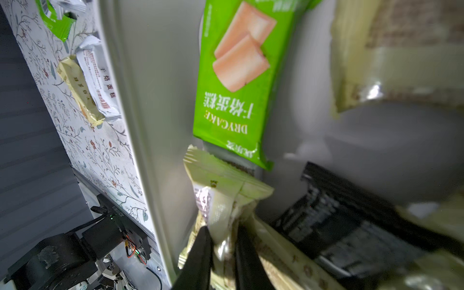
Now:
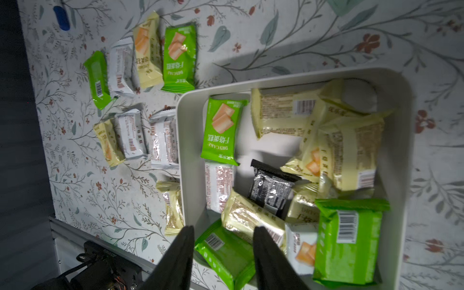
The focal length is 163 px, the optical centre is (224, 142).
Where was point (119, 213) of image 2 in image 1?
[116, 178]
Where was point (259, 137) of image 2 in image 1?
[341, 108]
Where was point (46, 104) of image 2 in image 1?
[22, 37]
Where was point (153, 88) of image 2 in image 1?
out of view
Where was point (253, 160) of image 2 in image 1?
[310, 166]
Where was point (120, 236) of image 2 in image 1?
[123, 200]
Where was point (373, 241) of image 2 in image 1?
out of view
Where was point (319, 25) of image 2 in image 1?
out of view
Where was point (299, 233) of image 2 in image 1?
out of view
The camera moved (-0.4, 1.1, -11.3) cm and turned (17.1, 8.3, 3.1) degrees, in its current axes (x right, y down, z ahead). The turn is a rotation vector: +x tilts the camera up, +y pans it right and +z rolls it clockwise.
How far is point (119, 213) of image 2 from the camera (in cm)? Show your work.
Same point in image 1: (116, 178)
Lens distortion: small
With the camera's turn undone = (116, 178) rotated by (-17.1, -8.3, -3.1) degrees = (63, 252)
Disparity in x = 63 - 119 = -56 px
Pixels from centre = 63 - 224 = -161 px
Depth = (focal length * move right - pixels from centre * move ahead) / disparity = (163 * (-0.4) - (-161) * (-11.3)) / (-56) = (-65.2 - 1819.3) / (-56) = -1884.5 / (-56) = 33.7 cm
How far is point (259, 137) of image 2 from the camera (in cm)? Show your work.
Same point in image 1: (341, 108)
Lens distortion: small
With the camera's turn undone = (341, 108) rotated by (-17.1, -8.3, -3.1) degrees = (306, 153)
Disparity in x = 306 - 259 = 47 px
Pixels from centre = 306 - 224 = 82 px
Depth = (focal length * move right - pixels from centre * move ahead) / disparity = (163 * (-0.4) - 82 * (-11.3)) / 47 = (-65.2 - (-926.6)) / 47 = 861.4 / 47 = 18.3 cm
